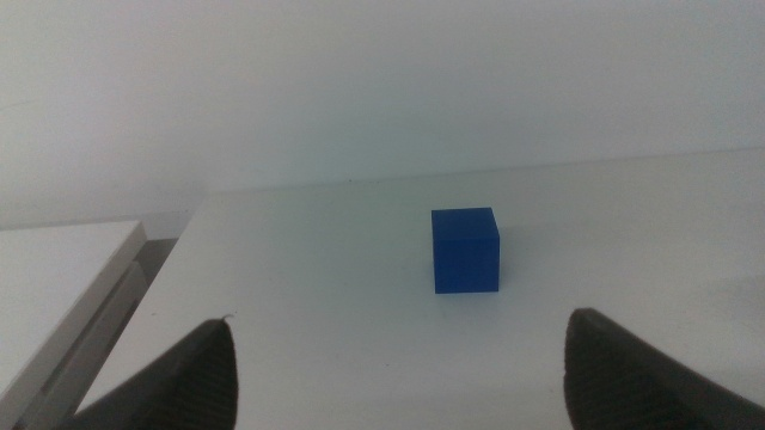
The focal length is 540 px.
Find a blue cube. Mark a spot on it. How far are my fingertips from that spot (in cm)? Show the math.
Where the fingertips would meet: at (405, 347), depth: about 11.9 cm
Blue cube: at (464, 250), depth: about 40.4 cm
Ahead = object depth - fingertip depth = 40.4 - 11.9 = 28.5 cm
Right of the fingertips: about 5.3 cm
Down from the fingertips: about -0.4 cm
Total distance = sqrt(ahead^2 + right^2 + down^2) = sqrt(28.5^2 + 5.3^2 + (-0.4)^2) = 29.0 cm
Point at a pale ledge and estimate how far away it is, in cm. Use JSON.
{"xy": [72, 287], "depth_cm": 49.2}
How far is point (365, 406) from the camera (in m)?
0.337
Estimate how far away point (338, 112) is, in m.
0.601
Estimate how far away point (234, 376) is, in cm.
11.7
